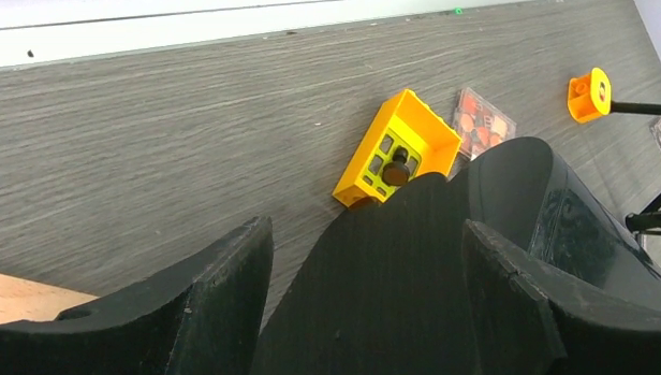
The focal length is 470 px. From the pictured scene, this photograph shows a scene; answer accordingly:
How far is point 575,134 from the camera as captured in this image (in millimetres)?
518

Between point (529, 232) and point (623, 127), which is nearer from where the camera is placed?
point (529, 232)

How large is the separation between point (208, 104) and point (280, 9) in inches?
4.32

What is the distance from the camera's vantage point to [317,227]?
0.321 meters

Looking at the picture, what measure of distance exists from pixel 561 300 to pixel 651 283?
0.457 ft

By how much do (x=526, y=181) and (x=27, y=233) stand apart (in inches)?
9.28

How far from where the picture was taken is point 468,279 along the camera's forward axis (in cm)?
13.6

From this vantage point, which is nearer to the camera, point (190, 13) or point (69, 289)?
point (69, 289)

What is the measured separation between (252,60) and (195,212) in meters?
0.115

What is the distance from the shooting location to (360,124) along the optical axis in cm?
36.2

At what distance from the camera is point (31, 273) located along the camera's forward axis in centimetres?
23.8

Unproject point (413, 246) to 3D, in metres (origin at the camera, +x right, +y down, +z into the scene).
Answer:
(0.037, 0.026, 0.202)

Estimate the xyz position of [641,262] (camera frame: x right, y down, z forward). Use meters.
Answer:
(0.128, 0.031, 0.181)

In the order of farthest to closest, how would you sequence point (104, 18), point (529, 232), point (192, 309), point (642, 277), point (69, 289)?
point (104, 18) > point (69, 289) > point (642, 277) > point (529, 232) > point (192, 309)

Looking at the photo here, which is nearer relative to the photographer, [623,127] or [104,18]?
[104,18]

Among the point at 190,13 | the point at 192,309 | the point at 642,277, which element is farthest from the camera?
the point at 190,13

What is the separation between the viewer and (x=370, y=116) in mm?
369

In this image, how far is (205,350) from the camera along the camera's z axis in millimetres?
95

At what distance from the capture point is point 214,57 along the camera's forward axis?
0.314 meters

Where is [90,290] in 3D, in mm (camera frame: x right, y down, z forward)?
(-121, 52, 249)

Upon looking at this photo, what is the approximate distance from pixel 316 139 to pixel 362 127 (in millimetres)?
44

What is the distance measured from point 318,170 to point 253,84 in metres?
0.074

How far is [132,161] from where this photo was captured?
27.3cm
